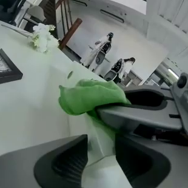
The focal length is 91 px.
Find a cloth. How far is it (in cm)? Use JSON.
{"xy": [89, 96], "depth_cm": 10.3}
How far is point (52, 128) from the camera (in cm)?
12.7
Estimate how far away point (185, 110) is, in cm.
8.1
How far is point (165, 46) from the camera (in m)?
2.854
